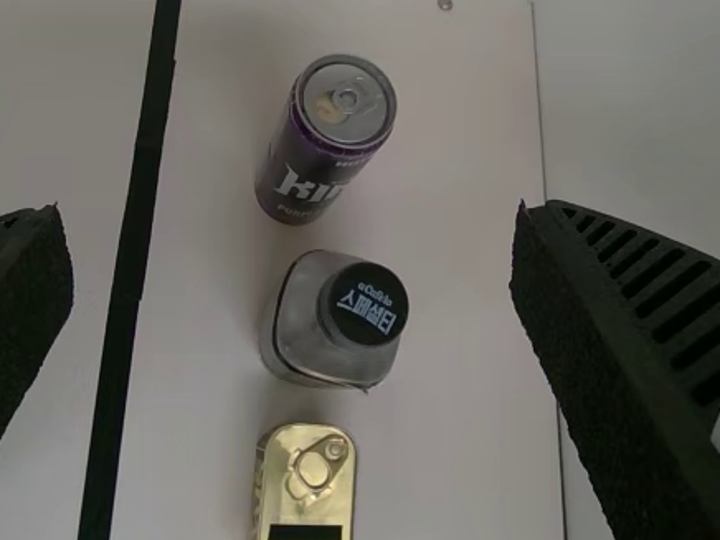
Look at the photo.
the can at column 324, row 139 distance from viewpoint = 33.2 cm
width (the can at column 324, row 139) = 5.2 cm
